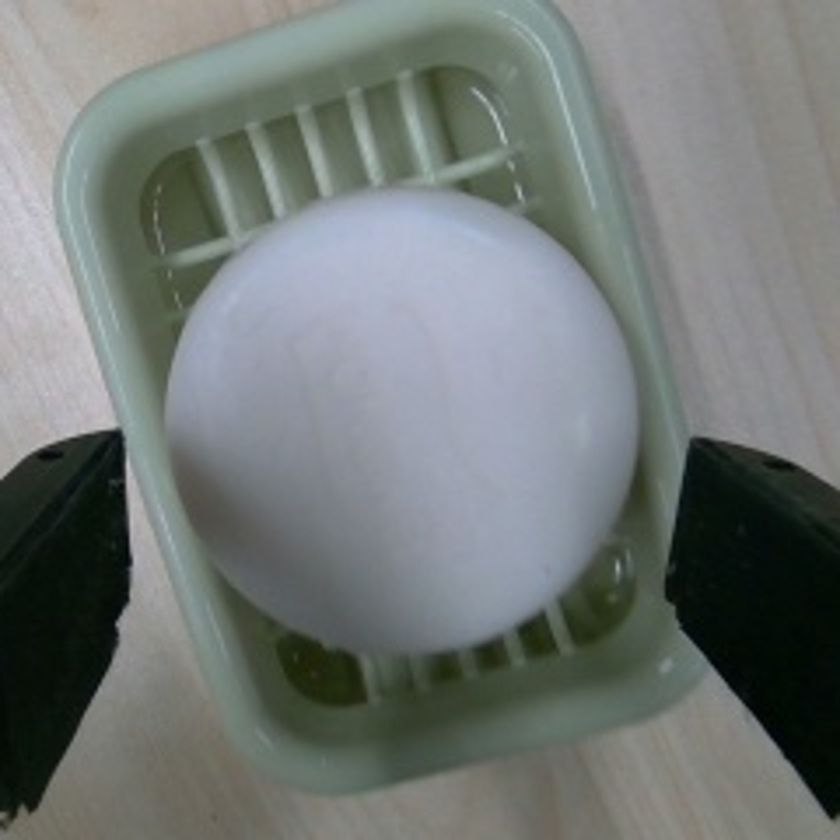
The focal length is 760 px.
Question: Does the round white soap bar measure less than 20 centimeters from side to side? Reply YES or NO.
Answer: YES

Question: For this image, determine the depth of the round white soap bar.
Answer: ~9.8 centimeters

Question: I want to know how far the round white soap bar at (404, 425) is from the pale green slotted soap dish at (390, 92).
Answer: ~6.8 centimeters

